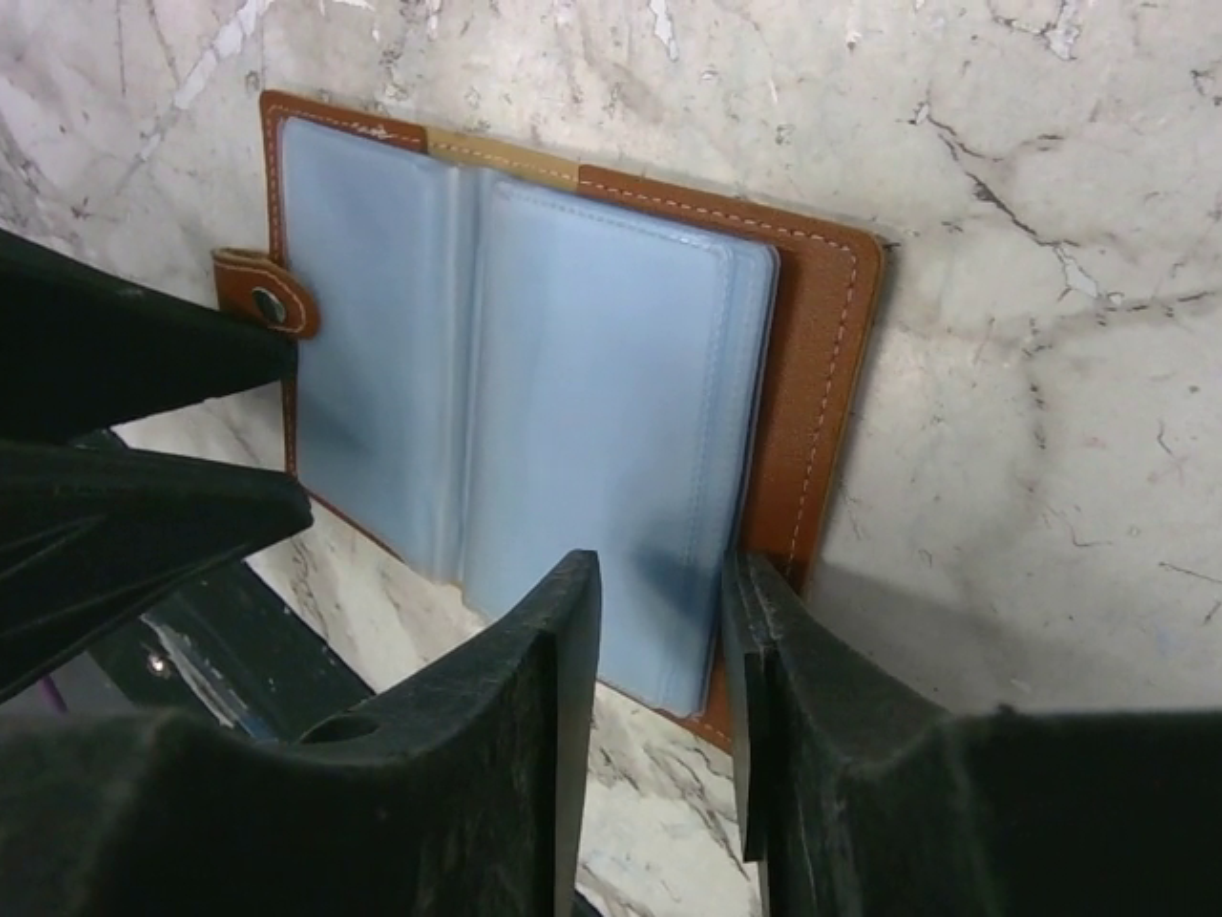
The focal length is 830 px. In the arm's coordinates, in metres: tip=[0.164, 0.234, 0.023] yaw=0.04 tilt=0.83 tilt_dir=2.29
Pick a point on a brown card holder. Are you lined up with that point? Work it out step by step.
Brown card holder: at (833, 258)
Going straight down, the gripper lands at: (683, 555)
Offset right in the picture ≈ 0.026 m
Offset up in the picture ≈ 0.054 m
Picture right, in the arm's axes = (cos(yaw), sin(yaw)) = (cos(0.04), sin(0.04)) = (0.999, 0.040)
Picture up, in the arm's axes = (-sin(yaw), cos(yaw)) = (-0.040, 0.999)
Move = offset right × picture right + offset up × picture up = 0.026 × (0.999, 0.040) + 0.054 × (-0.040, 0.999) = (0.024, 0.055) m
Goal = tip + move = (0.164, 0.234) + (0.024, 0.055) = (0.188, 0.289) m
Distance to move = √(0.024² + 0.055²) = 0.060 m
Lined up (within 0.02 m)? 0.060 ≥ 0.02, so no
